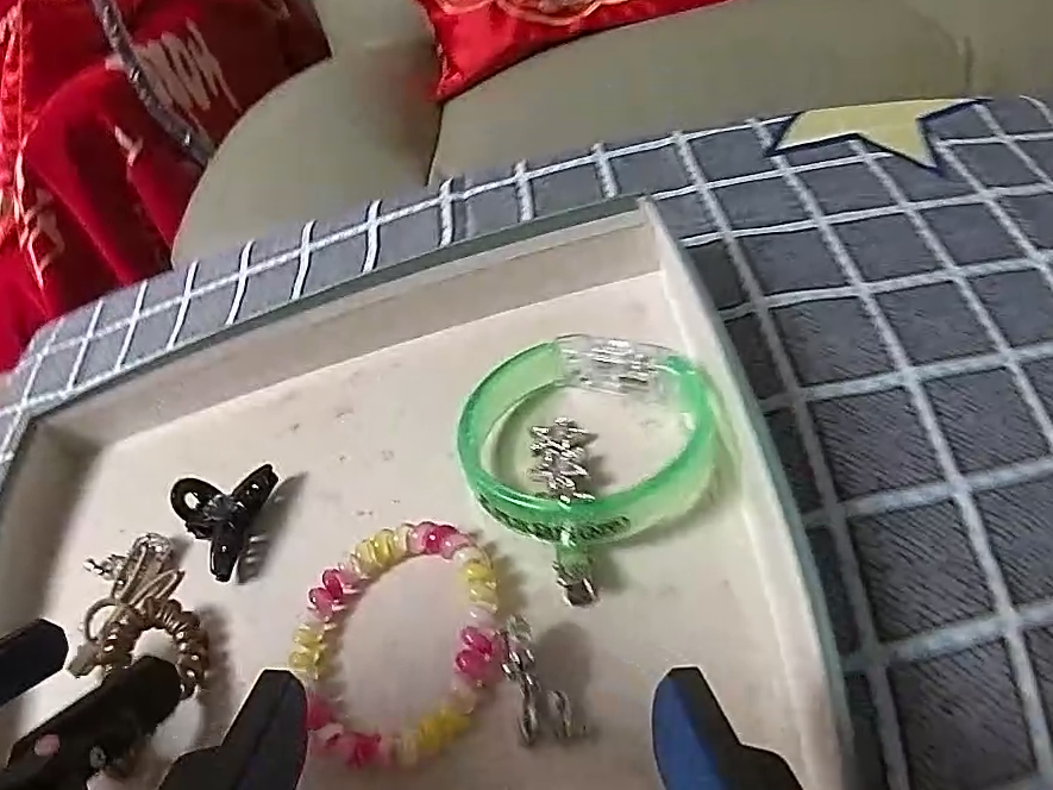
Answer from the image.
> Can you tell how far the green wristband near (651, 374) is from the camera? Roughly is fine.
approximately 22 cm
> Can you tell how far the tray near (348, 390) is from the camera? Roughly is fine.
approximately 27 cm
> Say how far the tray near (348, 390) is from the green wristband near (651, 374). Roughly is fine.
approximately 12 cm
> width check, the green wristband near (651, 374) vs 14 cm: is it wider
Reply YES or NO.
NO
